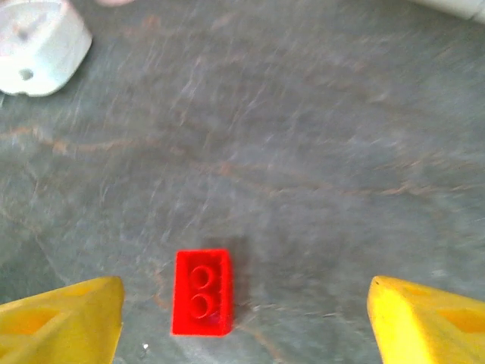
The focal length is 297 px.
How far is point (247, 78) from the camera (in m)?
0.242
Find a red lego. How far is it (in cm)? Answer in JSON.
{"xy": [201, 293], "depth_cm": 17.6}
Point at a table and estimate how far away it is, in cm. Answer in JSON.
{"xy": [303, 152], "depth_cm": 21.1}
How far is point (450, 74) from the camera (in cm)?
20.4
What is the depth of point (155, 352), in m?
0.189
